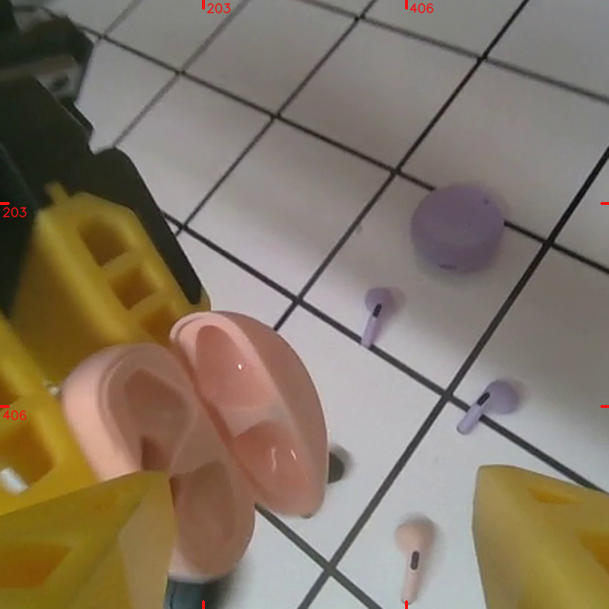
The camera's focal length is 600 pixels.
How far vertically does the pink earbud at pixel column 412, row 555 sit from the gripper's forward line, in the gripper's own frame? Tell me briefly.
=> 15.8 cm down in the tool frame.
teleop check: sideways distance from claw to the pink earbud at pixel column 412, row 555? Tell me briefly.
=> 4.4 cm to the right or so.
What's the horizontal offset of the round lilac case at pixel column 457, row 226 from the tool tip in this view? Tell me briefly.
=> Maybe 7.6 cm to the right.
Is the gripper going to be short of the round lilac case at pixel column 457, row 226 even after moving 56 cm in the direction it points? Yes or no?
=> no
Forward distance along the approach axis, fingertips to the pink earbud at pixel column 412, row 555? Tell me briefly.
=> 11.6 cm from the fingertips.
